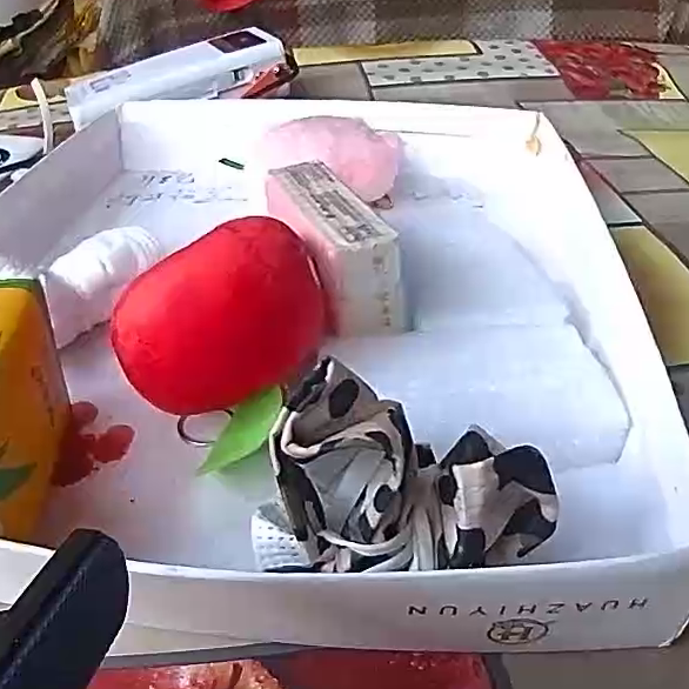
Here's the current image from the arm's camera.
1. Does the red plush toy at 222,321 measure less than 4 centimeters from side to side? Return a boolean.
false
2. From the camera, how far is the white cardboard box at 627,564?
approximately 13.7 centimeters
3. the depth at the red plush toy at 222,321?
approximately 19.0 centimeters
